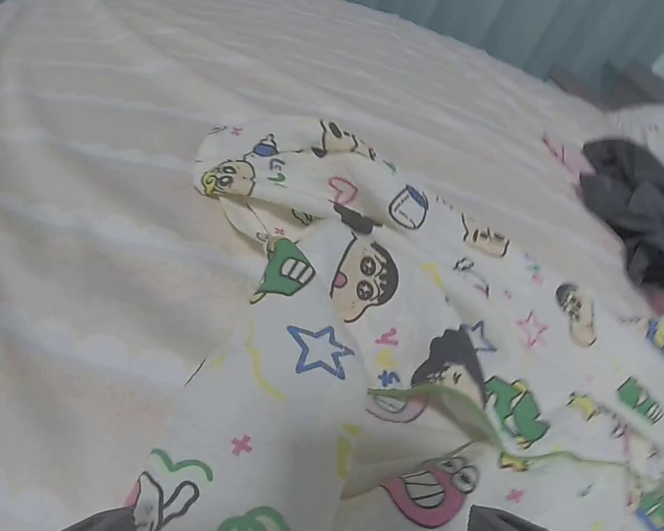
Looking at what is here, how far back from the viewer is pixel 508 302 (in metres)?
0.22

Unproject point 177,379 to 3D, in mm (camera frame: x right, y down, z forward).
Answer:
(-66, 46, 136)

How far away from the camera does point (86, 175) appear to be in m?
0.22

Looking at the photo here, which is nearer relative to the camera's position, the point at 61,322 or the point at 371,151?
the point at 61,322

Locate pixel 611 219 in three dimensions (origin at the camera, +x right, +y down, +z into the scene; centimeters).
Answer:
(36.1, -7.4, 40.5)

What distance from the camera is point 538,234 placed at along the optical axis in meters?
0.33

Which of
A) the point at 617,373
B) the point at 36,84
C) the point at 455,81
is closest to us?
the point at 617,373

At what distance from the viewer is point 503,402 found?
0.17 meters

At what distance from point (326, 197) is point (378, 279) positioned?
7.7 cm

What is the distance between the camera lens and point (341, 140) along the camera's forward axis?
0.780 feet

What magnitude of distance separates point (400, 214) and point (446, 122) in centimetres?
28.1

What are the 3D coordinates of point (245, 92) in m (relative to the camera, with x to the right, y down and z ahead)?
(-0.083, -0.175, 0.342)

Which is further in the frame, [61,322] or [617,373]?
[617,373]

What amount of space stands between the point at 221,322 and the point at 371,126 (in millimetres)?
278

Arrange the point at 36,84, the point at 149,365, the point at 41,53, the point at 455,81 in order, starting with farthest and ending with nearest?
the point at 455,81, the point at 41,53, the point at 36,84, the point at 149,365

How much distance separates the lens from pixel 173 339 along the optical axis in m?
0.15

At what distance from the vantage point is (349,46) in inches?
22.19

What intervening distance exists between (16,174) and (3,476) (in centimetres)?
20.9

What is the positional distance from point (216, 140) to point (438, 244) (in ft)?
0.58

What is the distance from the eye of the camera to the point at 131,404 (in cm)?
12.3

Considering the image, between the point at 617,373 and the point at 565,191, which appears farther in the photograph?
the point at 565,191

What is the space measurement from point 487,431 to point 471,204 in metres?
0.22

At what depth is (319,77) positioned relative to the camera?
1.391 feet
